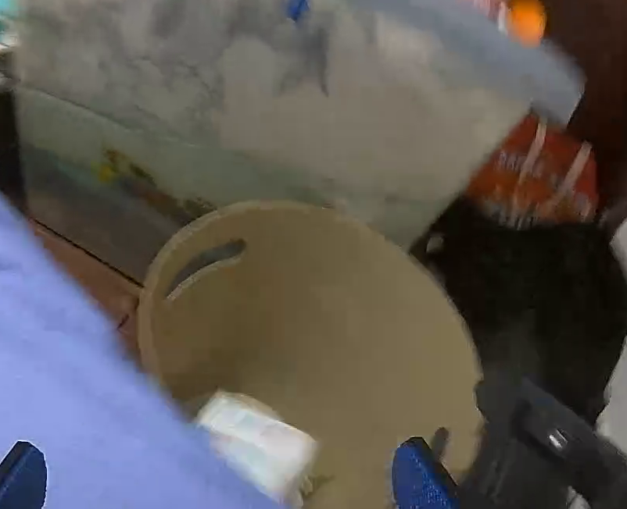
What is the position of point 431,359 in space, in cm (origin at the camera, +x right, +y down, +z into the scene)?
(8.3, 6.9, 31.9)

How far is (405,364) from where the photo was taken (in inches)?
13.02

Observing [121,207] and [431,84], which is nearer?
[431,84]

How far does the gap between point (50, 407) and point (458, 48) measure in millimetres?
256

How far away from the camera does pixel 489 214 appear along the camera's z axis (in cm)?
82.8

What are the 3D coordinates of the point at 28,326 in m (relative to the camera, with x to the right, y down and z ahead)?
(-0.117, 0.028, 0.172)

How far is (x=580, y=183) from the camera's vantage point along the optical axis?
915mm

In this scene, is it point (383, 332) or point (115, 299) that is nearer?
point (383, 332)

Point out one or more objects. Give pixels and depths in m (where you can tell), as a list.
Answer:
- round beige bin (313, 297): 0.345 m
- blue-and-white snack packet (257, 439)
- black bag (540, 290): 0.711 m
- orange bag (540, 174): 0.920 m

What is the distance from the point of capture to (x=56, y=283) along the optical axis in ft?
0.643

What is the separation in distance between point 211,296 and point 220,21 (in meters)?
0.176

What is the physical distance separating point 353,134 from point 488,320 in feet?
1.438

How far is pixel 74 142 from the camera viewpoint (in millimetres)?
367

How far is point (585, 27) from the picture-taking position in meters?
0.744

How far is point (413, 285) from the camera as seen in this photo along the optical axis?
32.7 centimetres

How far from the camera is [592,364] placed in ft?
2.184

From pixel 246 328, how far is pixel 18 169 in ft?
1.123

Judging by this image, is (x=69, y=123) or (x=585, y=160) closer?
(x=69, y=123)
